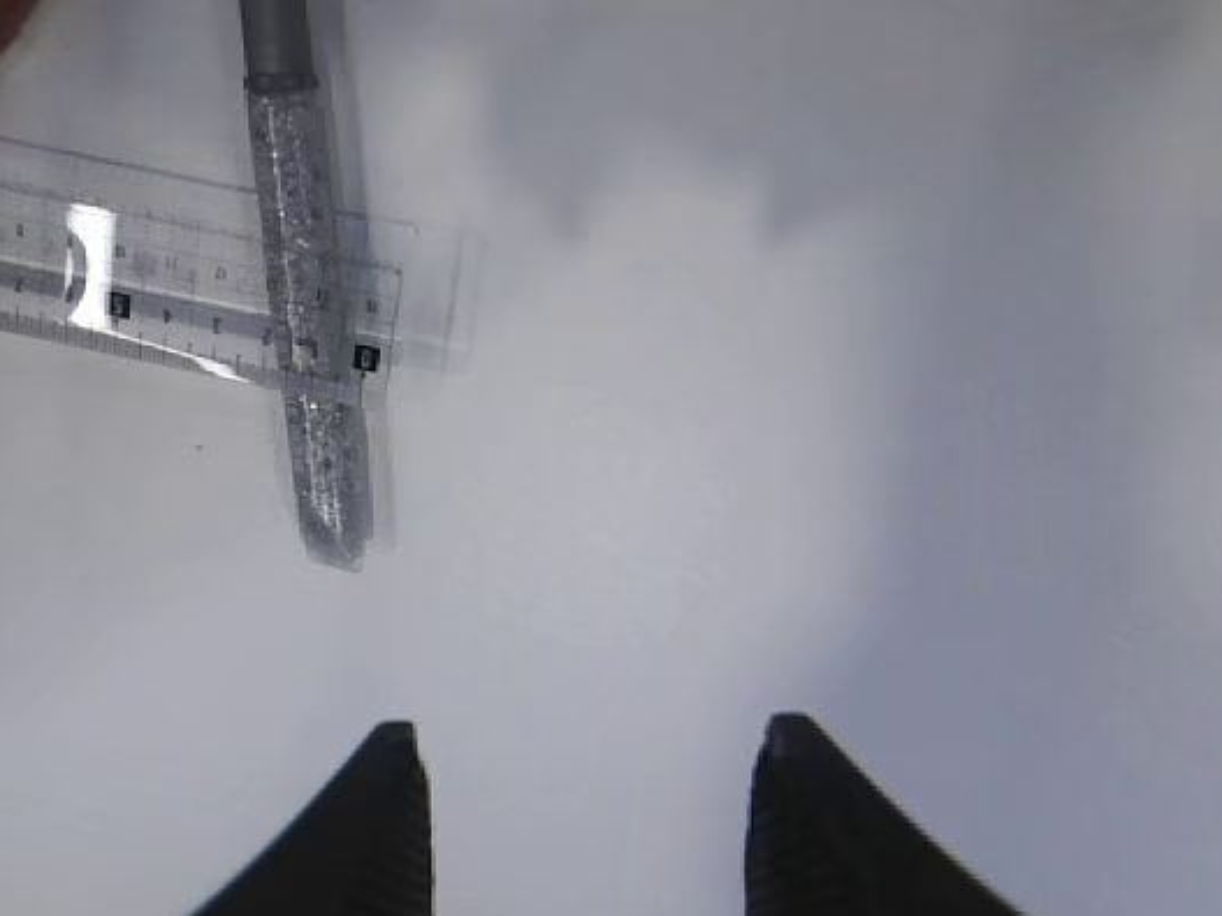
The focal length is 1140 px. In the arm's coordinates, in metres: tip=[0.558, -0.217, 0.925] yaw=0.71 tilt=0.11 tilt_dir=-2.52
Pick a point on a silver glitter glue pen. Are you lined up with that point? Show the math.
Silver glitter glue pen: at (288, 121)
Spot straight below the gripper: (637, 386)
Error right in the image: about -0.067 m
Error up in the image: about 0.052 m
Image right, in the arm's axes = (cos(yaw), sin(yaw)) = (cos(0.71), sin(0.71)) = (0.758, 0.652)
Image up, in the arm's axes = (-sin(yaw), cos(yaw)) = (-0.652, 0.758)
Move = error right * image right + error up * image up = -0.067 * (0.758, 0.652) + 0.052 * (-0.652, 0.758) = (-0.085, -0.004) m
Target = tip + move = (0.558, -0.217) + (-0.085, -0.004) = (0.473, -0.221) m
Length of the move = sqrt((-0.085)^2 + (-0.004)^2) = 0.085 m
Lined up (within 0.02 m)? 0.085 >= 0.02, so no
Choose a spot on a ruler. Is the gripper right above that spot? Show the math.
Ruler: at (107, 256)
Spot straight below the gripper: (637, 386)
Error right in the image: about -0.108 m
Error up in the image: about 0.025 m
Image right, in the arm's axes = (cos(yaw), sin(yaw)) = (cos(0.71), sin(0.71)) = (0.758, 0.652)
Image up, in the arm's axes = (-sin(yaw), cos(yaw)) = (-0.652, 0.758)
Move = error right * image right + error up * image up = -0.108 * (0.758, 0.652) + 0.025 * (-0.652, 0.758) = (-0.098, -0.051) m
Target = tip + move = (0.558, -0.217) + (-0.098, -0.051) = (0.460, -0.268) m
Length of the move = sqrt((-0.098)^2 + (-0.051)^2) = 0.110 m
Lined up (within 0.02 m)? 0.110 >= 0.02, so no
